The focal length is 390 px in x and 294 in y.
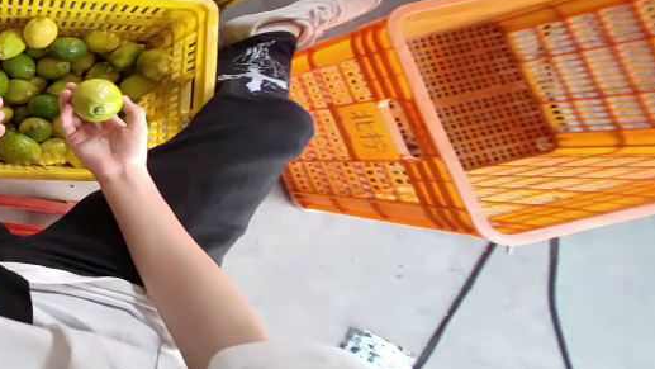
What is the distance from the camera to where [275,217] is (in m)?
0.965

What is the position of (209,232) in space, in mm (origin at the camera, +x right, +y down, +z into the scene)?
(-86, 70, 458)

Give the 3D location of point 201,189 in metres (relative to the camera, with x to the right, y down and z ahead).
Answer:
(-0.095, 0.013, 0.466)

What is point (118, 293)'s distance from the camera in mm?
349

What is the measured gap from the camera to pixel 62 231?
0.380 metres

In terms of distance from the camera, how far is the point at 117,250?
14.96 inches

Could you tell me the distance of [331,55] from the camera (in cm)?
77.9

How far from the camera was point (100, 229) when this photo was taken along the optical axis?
396 millimetres

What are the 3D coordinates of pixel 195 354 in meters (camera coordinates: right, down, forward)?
(-0.075, 0.170, 0.337)

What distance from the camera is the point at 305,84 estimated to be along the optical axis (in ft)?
2.644

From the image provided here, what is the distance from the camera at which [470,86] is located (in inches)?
48.90

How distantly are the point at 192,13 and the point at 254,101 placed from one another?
0.197 meters

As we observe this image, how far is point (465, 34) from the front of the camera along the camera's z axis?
4.002ft
